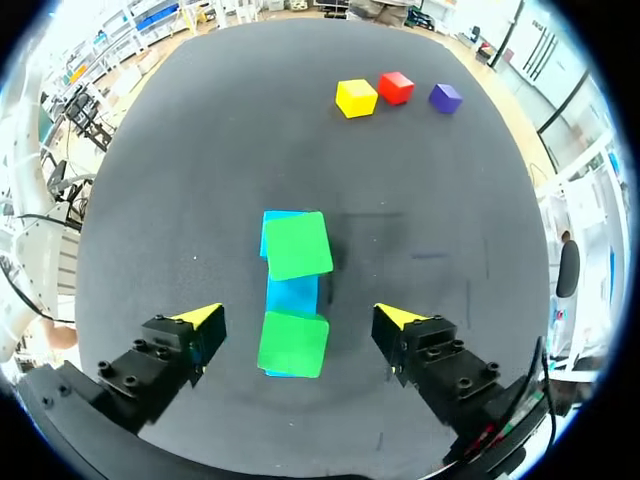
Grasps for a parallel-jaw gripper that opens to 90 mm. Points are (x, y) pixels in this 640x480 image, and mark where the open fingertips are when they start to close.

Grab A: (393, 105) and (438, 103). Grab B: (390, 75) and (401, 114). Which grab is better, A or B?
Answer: B

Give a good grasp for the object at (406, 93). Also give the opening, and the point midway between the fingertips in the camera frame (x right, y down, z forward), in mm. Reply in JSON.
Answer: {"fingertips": [[369, 77], [420, 108]], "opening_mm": 75, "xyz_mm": [107, -172, 198]}

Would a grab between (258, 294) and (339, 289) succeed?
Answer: No

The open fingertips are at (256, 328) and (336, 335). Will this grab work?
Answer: Yes

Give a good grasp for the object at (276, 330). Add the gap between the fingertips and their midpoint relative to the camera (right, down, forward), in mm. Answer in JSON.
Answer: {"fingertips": [[253, 325], [340, 339]], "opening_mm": 53, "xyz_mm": [-6, 60, 116]}

